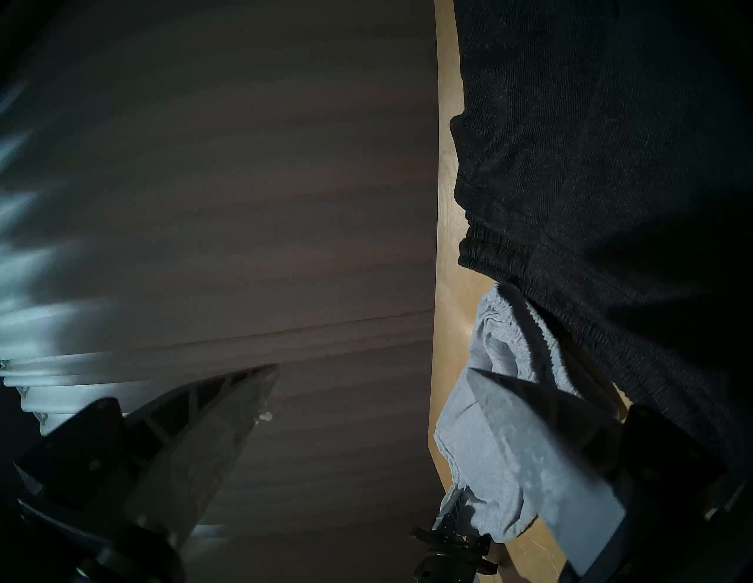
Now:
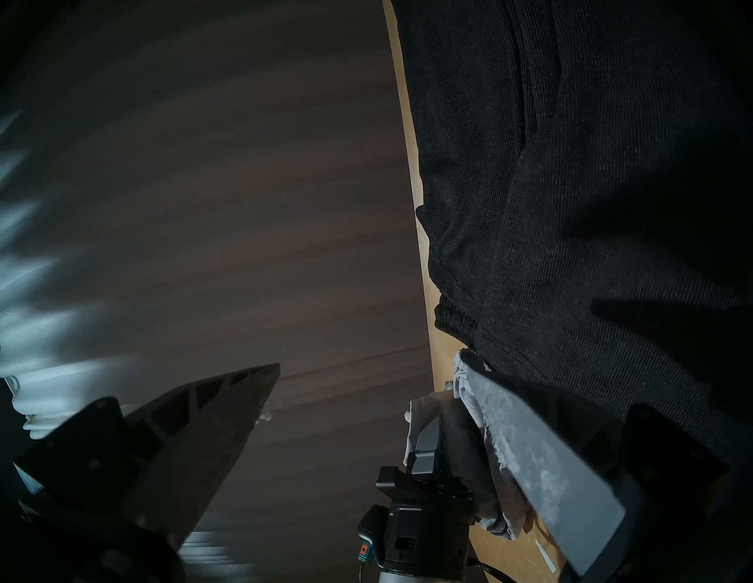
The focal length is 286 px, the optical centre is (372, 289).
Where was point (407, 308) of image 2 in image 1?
[404, 272]
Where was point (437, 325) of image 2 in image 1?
[462, 261]
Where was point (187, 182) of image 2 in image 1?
[180, 110]
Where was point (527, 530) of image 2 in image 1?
hidden
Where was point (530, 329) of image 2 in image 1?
[622, 233]
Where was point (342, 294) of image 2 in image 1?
[337, 250]
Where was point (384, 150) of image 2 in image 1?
[398, 95]
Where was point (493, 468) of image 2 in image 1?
hidden
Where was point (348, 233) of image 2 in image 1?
[350, 183]
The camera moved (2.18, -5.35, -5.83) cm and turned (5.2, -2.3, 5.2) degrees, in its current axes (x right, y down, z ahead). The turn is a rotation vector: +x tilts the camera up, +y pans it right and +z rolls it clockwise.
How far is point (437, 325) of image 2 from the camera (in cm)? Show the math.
Same point in image 1: (462, 261)
Lens distortion: small
With the camera's turn undone = (462, 261) rotated by (-5.2, 2.3, -5.2) degrees = (472, 278)
Shift in y = 278 - 325 = -47 px
Pixels from centre = 278 - 289 = -11 px
Depth = (focal length × move down - pixels from centre × move ahead) / shift = (286 × (-5.35) - (-11) × (-5.83)) / (-47) = (-1530.1 - 64.13) / (-47) = -1594.23 / (-47) = 33.9 cm
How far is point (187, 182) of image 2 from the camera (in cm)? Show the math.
Same point in image 1: (180, 110)
Lens distortion: too large to triangulate
Depth ≈ 79.9 cm
